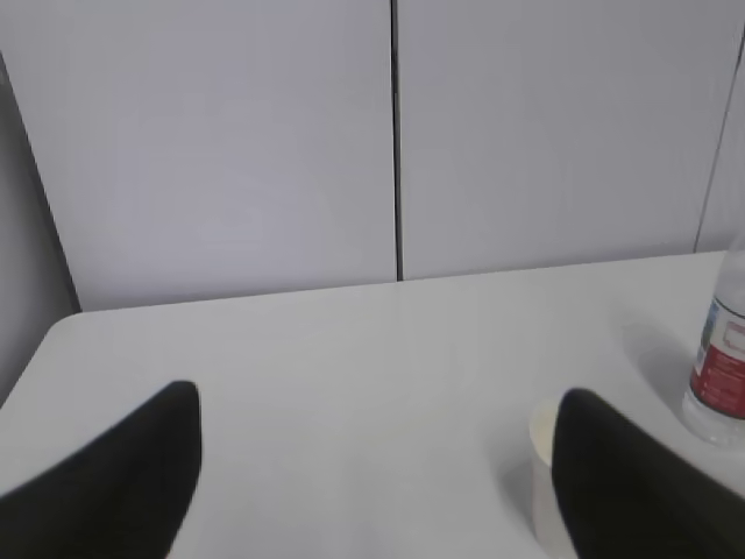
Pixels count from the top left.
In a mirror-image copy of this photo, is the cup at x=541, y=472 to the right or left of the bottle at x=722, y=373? right
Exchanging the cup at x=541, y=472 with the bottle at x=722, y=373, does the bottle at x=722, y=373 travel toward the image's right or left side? left
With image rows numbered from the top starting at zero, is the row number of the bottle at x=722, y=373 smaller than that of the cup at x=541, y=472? yes
